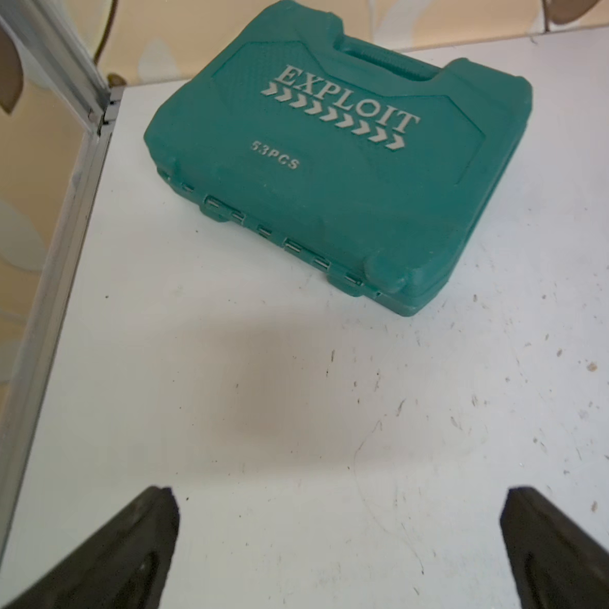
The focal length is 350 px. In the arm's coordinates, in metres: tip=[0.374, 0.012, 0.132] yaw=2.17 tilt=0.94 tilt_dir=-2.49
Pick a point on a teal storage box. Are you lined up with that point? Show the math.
Teal storage box: at (323, 140)
Going straight down, the gripper lands at: (355, 497)
Error right in the image: about -0.015 m
Error up in the image: about 0.204 m
Image right, in the arm's axes = (cos(yaw), sin(yaw)) = (cos(2.17), sin(2.17)) = (-0.564, 0.826)
Image up, in the arm's axes = (-sin(yaw), cos(yaw)) = (-0.826, -0.564)
Move = error right * image right + error up * image up = -0.015 * (-0.564, 0.826) + 0.204 * (-0.826, -0.564) = (-0.160, -0.127) m
Goal = tip + move = (0.374, 0.012) + (-0.160, -0.127) = (0.214, -0.115) m
Length of the move = sqrt((-0.160)^2 + (-0.127)^2) = 0.204 m
Lined up (within 0.02 m)? 0.204 >= 0.02, so no
